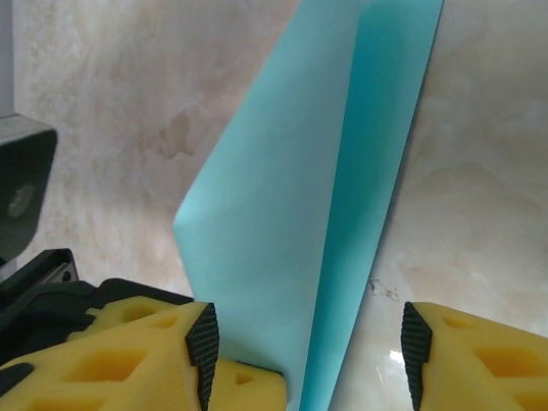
Q1. How should I move — left/right, up/down — so the gripper aims at the paper at <298, 197> in cm? Roughly is fine. Digits only. Count right and down as positive.
A1. [0, -2]

